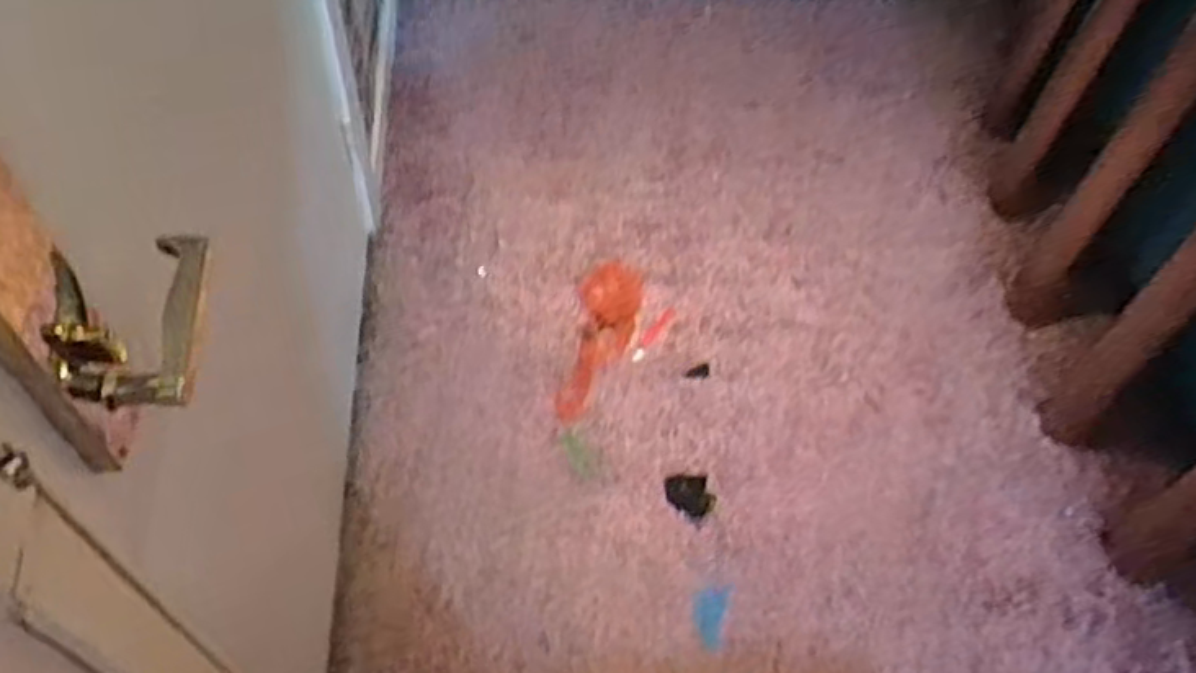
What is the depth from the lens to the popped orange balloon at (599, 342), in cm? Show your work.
Edges: (611, 260), (577, 419)
Physical size parallel to the image plane ≈ 28.4 cm
Size in pixels = √((611 - 577)² + (419 - 260)²) = 163 px
Focal length ≈ 980 px
Depth = focal length · physical size / size in pixels = 980 · 28.4 / 163 = 170.7 cm
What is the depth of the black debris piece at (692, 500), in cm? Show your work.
Edges: (664, 497), (715, 497)
Physical size parallel to the image plane ≈ 8.0 cm
Size in pixels = 715 - 664 = 51 px
Depth = focal length · physical size / size in pixels = 980 · 8.0 / 51 = 153.7 cm
